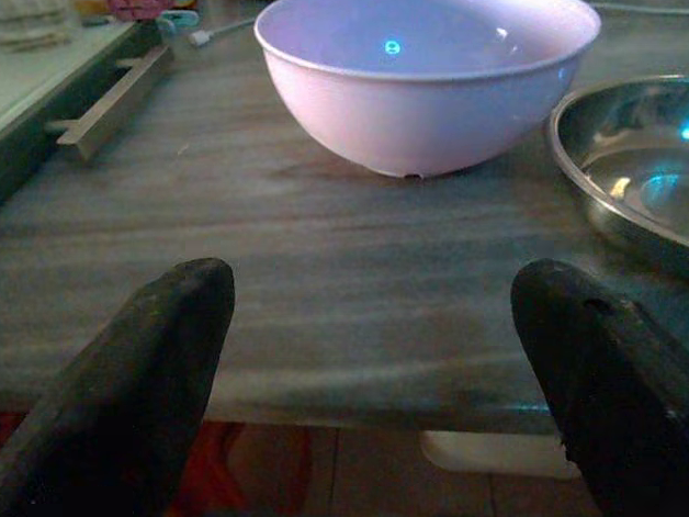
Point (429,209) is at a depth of 0.194 m.
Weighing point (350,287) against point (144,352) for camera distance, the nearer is point (144,352).
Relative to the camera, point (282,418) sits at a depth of 0.135 m.
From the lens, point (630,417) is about 0.062 m away.
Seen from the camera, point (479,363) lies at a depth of 0.141 m.
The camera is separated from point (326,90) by 0.156 m.
